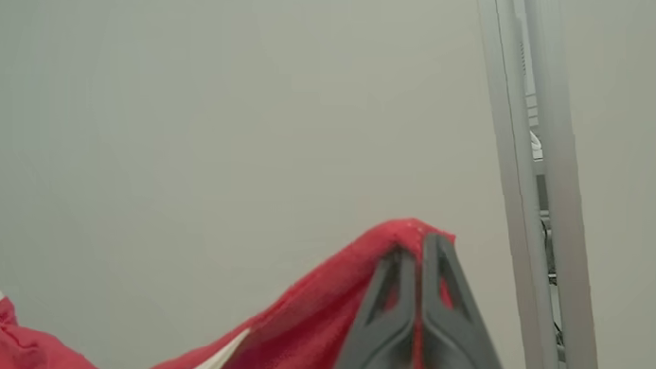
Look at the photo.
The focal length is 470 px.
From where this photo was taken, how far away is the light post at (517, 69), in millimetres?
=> about 436 mm
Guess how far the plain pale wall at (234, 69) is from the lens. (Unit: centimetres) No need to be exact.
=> about 59 cm
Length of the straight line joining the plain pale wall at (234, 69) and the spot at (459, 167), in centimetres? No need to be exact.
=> about 30 cm
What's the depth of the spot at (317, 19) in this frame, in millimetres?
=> about 543 mm
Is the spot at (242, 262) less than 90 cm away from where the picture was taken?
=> yes
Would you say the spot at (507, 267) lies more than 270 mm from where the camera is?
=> yes
